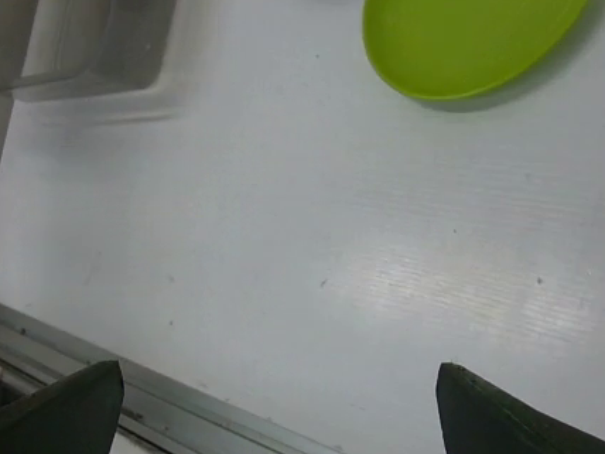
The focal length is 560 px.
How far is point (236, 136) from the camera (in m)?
0.468
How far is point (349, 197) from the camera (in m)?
0.394
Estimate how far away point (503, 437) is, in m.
0.101
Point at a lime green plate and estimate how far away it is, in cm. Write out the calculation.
Position in the image: (450, 33)
Edges: (363, 34), (563, 34)
Apparent span = 563 - 363 = 200 px
Actual span: about 13.2 cm
Depth = focal length * actual span / apparent span = 560 * 13.2 / 200 = 37.0 cm
